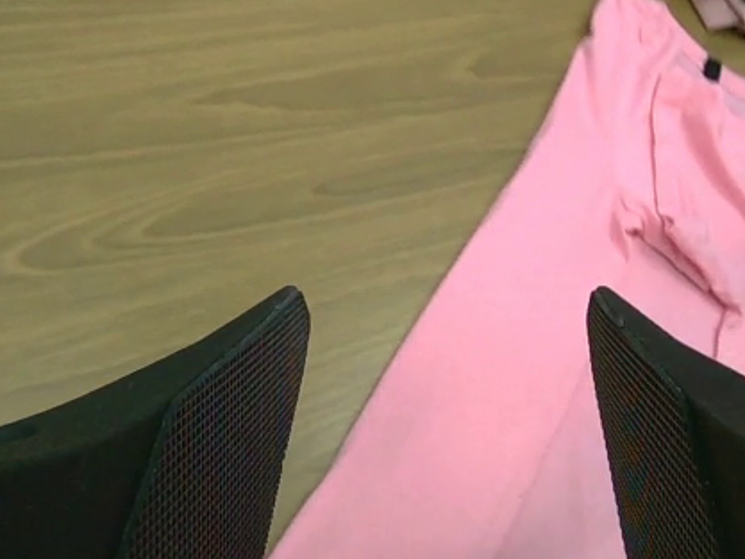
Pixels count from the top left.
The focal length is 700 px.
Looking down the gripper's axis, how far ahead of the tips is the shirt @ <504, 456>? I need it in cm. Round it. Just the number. 6
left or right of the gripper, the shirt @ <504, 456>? right
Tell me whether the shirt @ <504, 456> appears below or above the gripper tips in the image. below
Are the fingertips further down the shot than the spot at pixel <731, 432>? no
